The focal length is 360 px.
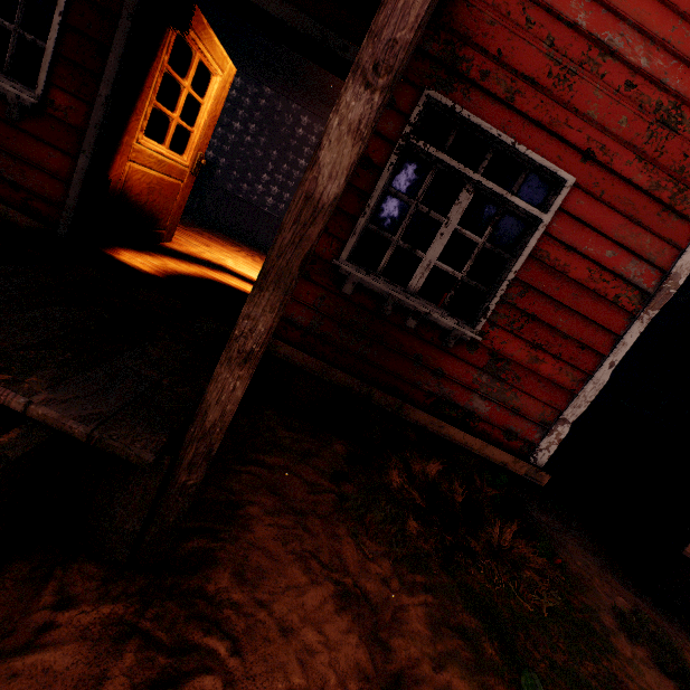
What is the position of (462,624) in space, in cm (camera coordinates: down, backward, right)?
(176, -226, 74)

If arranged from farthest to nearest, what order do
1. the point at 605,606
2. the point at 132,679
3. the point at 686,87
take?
the point at 605,606, the point at 686,87, the point at 132,679

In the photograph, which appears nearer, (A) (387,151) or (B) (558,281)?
(A) (387,151)

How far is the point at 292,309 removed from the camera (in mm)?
3224

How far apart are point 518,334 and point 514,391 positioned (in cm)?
57

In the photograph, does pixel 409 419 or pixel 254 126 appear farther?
pixel 254 126

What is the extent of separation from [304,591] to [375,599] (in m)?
0.47

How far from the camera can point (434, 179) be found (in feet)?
33.4

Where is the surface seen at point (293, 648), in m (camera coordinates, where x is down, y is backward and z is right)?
(1.40, -1.66, -0.24)

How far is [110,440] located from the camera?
1372mm

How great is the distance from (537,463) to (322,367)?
7.83 ft

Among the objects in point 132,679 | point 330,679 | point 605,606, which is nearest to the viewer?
point 132,679

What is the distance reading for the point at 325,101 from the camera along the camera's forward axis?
900 cm

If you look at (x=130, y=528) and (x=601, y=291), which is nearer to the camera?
(x=130, y=528)

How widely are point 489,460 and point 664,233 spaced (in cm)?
257

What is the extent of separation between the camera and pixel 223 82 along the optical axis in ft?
13.0

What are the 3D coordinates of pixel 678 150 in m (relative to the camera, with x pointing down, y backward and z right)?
(-1.56, -2.88, 2.66)

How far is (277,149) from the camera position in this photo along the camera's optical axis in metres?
10.0

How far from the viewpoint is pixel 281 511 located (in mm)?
2377

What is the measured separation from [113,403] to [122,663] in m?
1.00

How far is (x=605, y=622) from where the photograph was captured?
10.0 ft

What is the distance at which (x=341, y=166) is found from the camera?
4.00 ft

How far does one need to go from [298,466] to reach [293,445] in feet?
1.05
